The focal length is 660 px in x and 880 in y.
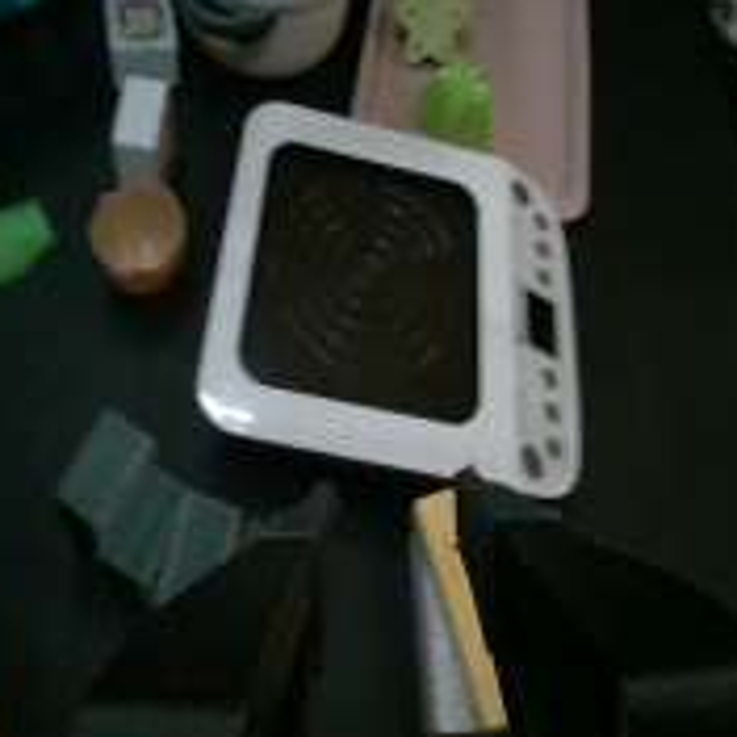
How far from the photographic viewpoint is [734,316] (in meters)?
0.484

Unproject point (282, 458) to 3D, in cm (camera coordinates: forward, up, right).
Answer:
(36.2, -3.8, -4.7)

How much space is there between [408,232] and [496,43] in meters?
0.235

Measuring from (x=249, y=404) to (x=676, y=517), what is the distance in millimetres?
267

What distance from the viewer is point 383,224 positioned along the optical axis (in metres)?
0.395

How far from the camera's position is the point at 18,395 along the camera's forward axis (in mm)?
348

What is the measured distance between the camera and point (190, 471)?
0.349m

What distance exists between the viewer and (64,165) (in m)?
0.414

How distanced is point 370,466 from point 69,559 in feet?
0.504

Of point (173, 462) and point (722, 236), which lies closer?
point (173, 462)

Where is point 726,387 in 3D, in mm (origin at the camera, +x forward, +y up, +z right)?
(456, -10, 249)

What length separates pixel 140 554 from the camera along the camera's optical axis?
282mm

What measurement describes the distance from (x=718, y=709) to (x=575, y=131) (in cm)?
50.7

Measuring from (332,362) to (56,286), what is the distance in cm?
16.7

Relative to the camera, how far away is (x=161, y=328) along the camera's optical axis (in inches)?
14.99

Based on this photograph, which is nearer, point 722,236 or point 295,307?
point 295,307

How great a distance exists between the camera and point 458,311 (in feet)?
1.256

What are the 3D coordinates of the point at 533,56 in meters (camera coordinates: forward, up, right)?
(0.565, 0.199, 0.140)

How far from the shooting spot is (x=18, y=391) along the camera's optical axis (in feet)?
1.144

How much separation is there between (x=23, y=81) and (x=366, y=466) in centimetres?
30.6
